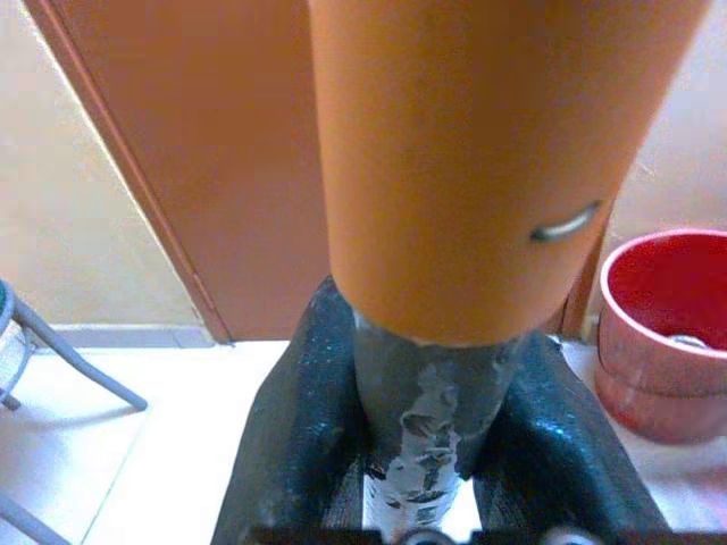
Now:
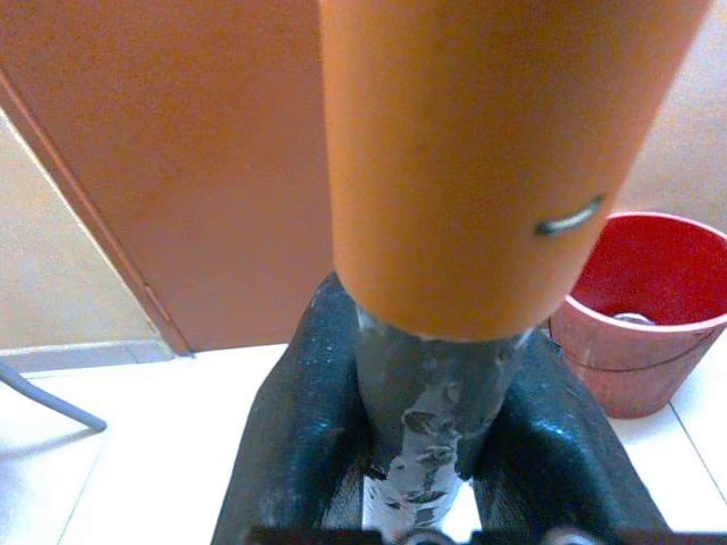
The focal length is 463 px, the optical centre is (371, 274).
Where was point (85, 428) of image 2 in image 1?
[128, 406]
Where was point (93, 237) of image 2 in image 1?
[149, 222]
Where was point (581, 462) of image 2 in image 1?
on the gripper
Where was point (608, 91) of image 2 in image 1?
on the gripper
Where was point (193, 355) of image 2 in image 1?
[233, 345]
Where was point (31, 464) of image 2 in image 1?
[75, 436]
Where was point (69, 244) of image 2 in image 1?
[126, 227]
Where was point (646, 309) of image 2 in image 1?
[703, 332]
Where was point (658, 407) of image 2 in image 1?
[712, 437]
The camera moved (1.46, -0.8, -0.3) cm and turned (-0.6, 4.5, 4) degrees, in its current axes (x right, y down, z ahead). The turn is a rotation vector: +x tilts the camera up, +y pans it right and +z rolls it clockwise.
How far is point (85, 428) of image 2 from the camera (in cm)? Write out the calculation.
Same point in image 1: (128, 406)
Lens distortion: small
Corrected for the turn = (128, 406) rotated by (0.6, -4.5, -4) degrees = (91, 425)
Disparity in x = 91 − 85 = 6 px, too small to triangulate
Depth ≈ 97.0 cm
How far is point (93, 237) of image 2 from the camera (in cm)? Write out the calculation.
Same point in image 1: (149, 222)
Lens distortion: small
Corrected for the turn = (149, 222) rotated by (0.6, -4.5, -4) degrees = (99, 232)
Disparity in x = 99 − 93 = 6 px, too small to triangulate
Depth ≈ 84.8 cm
